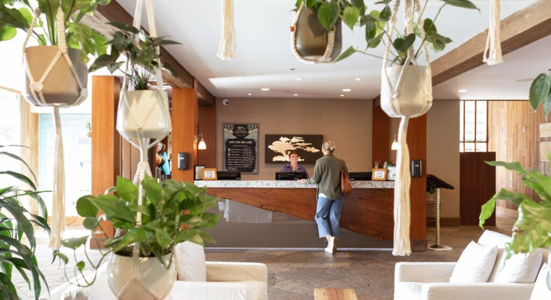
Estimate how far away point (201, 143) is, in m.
8.844
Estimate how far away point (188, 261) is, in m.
3.590
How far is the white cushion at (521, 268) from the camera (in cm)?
328.7
